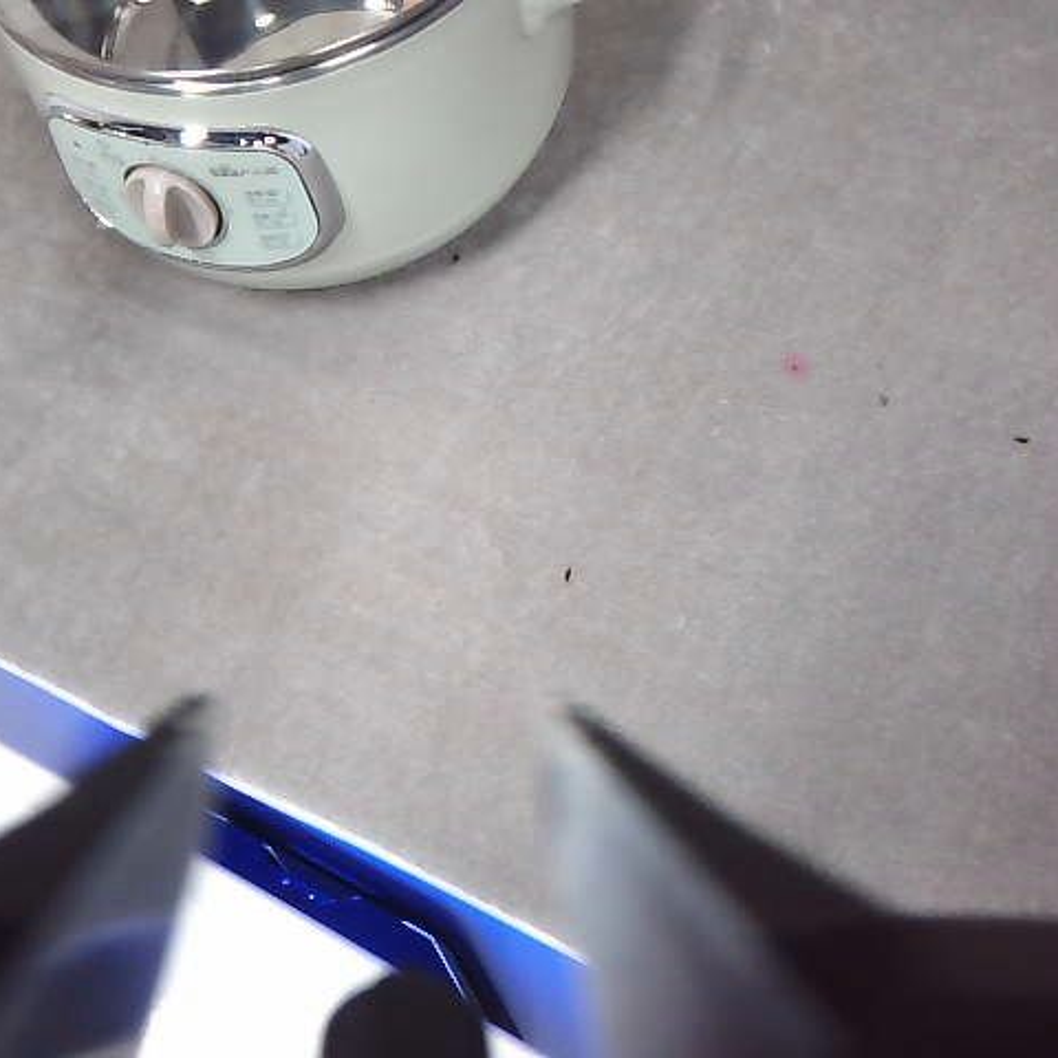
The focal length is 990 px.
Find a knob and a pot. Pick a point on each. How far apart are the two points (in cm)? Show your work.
Knob: pixel (181, 214), depth ≈ 39.5 cm
Pot: pixel (265, 142), depth ≈ 35.9 cm
Difference in the image plane ≈ 4.1 cm
Depth difference = 39.5 - 35.9 = 3.6 cm
Distance = √(difference in the image plane² + depth difference²) = √(4.1² + 3.6²) = 5.5 cm
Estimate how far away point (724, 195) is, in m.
0.456
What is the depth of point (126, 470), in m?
0.449
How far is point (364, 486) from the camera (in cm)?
43.0
